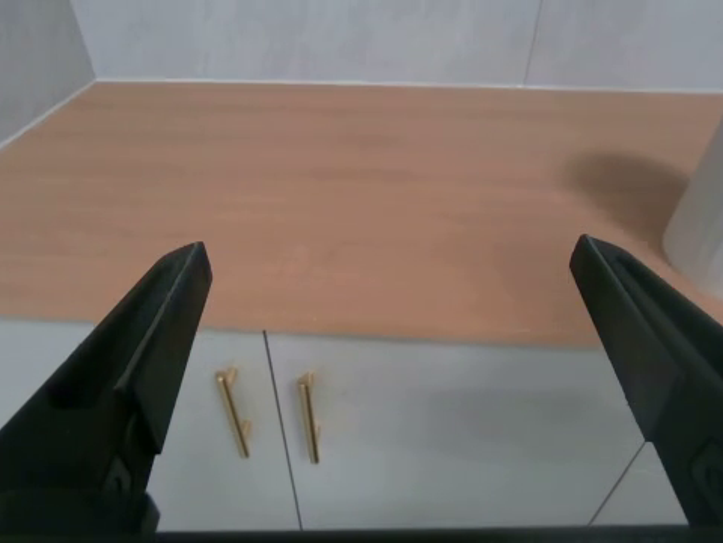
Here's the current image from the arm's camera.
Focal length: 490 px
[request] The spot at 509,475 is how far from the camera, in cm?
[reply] Roughly 61.6 cm.
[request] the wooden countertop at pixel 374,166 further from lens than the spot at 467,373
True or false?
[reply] True.
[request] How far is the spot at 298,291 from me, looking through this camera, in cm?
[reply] Roughly 44.7 cm.
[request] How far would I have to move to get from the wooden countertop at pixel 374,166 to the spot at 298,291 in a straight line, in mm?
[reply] Roughly 257 mm.
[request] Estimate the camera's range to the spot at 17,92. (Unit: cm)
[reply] Roughly 71.9 cm.
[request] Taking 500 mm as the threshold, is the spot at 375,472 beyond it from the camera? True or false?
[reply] True.
